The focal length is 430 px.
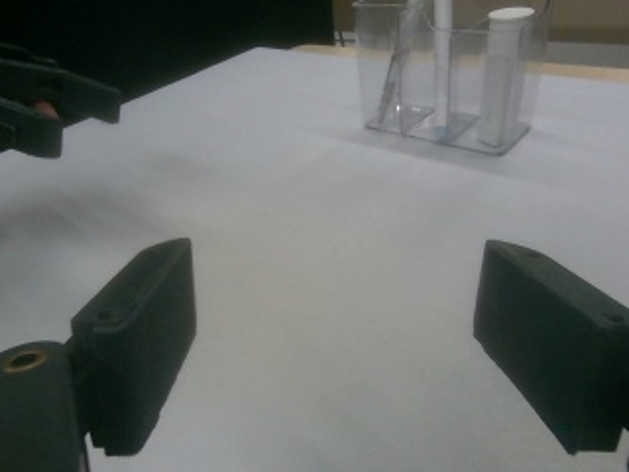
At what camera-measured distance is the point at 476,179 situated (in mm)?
298

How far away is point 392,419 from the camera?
17.2 cm

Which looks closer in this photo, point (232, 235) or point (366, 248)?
point (366, 248)

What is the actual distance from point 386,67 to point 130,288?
31.0cm

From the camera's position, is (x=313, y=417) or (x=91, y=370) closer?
(x=91, y=370)

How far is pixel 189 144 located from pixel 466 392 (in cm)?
33.9

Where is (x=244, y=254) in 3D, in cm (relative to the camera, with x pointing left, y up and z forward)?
(4.4, -1.2, 26.8)

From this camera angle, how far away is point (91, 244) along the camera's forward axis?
0.300 m

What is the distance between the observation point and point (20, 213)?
0.350m

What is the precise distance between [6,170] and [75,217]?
0.546 feet

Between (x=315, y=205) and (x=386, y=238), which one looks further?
(x=315, y=205)

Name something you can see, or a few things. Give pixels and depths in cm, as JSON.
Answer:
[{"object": "box", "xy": [451, 75], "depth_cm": 30.4}, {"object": "white cylinder", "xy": [502, 67], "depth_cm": 27.9}]

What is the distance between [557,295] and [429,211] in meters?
0.207

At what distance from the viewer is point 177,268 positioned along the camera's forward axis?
87 mm

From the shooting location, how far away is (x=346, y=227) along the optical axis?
276mm

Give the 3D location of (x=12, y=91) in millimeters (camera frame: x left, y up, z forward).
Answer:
(200, 96, 273)

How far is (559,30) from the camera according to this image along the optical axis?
1.522 metres

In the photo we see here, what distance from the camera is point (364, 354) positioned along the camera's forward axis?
0.198 meters
